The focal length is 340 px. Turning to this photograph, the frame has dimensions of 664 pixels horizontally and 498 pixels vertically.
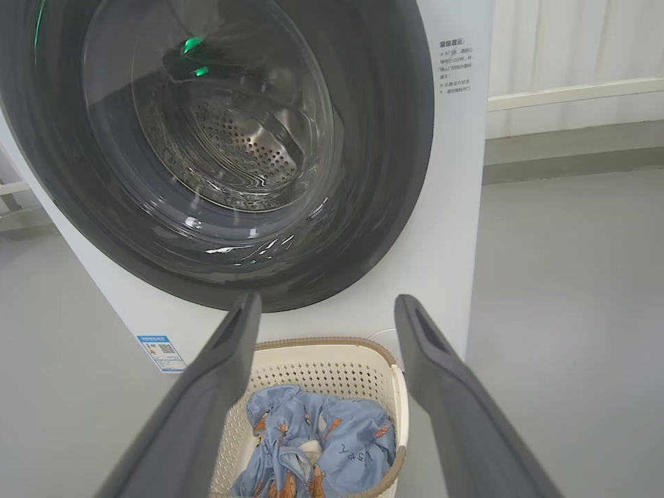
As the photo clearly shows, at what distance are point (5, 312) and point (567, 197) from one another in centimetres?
182.7

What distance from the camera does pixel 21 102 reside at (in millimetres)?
365

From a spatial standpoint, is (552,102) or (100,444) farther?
(552,102)

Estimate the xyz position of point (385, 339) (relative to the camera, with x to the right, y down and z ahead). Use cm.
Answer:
(8.5, 14.7, 54.0)

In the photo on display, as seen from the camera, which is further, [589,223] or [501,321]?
[589,223]

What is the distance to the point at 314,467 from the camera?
1.399 ft

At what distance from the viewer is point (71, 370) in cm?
75.2

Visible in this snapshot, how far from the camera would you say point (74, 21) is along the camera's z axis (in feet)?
1.102

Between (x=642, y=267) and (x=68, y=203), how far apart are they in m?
1.066

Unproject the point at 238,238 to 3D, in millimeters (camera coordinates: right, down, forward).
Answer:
(-134, -15, 478)

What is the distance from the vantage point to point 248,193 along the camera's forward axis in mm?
472

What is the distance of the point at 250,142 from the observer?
43.5 cm

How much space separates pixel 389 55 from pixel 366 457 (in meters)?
0.440

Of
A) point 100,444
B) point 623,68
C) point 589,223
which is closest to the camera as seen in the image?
point 100,444

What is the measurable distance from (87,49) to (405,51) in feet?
1.118

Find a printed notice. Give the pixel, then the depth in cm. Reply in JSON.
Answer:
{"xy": [455, 66], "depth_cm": 33.5}

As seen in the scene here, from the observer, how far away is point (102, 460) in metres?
0.542

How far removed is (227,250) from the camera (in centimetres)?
45.9
